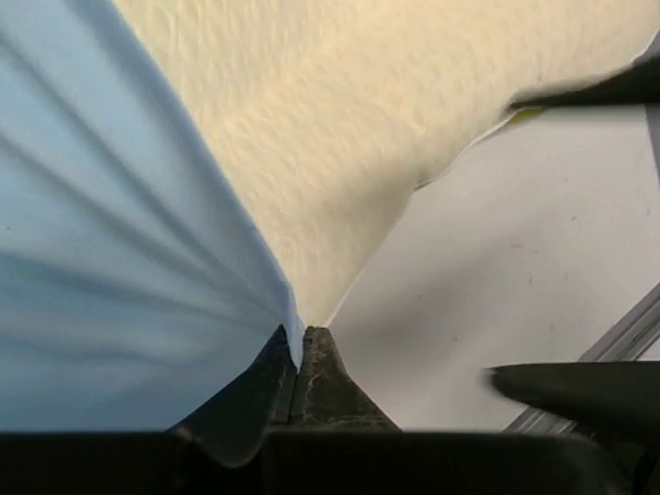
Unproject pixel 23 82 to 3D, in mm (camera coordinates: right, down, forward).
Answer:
(-154, -83, 285)

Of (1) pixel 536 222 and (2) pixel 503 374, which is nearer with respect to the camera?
(2) pixel 503 374

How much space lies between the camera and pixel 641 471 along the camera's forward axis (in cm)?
47.7

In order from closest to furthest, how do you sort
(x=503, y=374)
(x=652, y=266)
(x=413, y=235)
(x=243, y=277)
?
(x=503, y=374) → (x=243, y=277) → (x=413, y=235) → (x=652, y=266)

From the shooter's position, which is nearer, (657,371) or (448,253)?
(657,371)

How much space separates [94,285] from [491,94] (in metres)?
0.30

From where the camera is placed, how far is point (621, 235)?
1.920 feet

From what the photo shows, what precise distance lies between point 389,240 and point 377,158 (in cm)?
6.4

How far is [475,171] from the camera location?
46.6cm

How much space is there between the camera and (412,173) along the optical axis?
1.336 ft

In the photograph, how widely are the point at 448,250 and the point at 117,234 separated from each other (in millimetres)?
252

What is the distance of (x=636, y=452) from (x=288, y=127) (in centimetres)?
41.9

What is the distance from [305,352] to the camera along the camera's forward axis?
0.390 feet

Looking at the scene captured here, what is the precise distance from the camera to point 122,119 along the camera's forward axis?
305mm

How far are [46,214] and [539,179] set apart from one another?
0.40 m

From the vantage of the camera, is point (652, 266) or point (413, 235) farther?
point (652, 266)

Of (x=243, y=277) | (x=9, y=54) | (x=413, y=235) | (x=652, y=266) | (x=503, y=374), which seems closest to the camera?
(x=503, y=374)

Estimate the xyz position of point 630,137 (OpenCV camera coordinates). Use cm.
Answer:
(31.0, -11.3, 58.9)

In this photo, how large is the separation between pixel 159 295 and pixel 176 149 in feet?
0.28

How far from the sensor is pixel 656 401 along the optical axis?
0.16m

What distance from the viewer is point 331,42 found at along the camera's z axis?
380mm

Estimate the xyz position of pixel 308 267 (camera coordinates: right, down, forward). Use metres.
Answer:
(-0.014, 0.014, 0.374)

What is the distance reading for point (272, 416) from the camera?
8.5 cm
